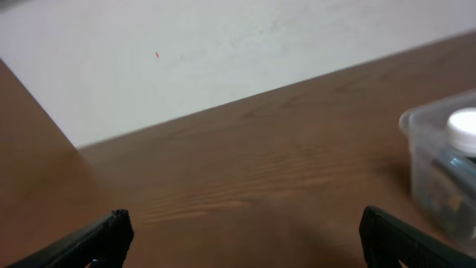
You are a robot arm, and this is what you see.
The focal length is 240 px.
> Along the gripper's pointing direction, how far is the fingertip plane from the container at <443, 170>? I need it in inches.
~3.3 in
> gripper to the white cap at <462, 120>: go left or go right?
right
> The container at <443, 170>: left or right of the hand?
right
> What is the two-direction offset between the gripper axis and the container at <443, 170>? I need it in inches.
right by 6.2 in, then down by 1.3 in
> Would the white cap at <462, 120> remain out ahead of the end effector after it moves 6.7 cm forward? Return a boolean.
true
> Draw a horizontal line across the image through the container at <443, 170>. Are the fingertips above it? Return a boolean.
false
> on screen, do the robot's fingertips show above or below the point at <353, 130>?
below
